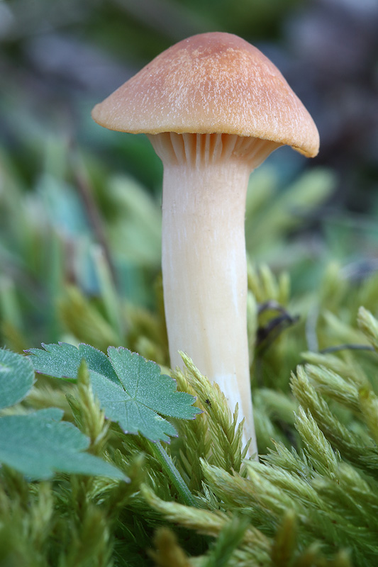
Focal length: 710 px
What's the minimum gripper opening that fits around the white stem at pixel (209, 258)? Something like 1.4 centimeters.
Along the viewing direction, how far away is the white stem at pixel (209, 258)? Roughly 12.3 centimeters.
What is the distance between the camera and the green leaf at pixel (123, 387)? Estimated at 10.8 centimeters.
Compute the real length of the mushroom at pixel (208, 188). Around 7.2 centimeters long.
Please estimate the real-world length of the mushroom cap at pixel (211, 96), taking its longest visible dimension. Best guess, 3.3 centimeters.
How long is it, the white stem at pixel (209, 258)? About 5.6 centimeters, I think.
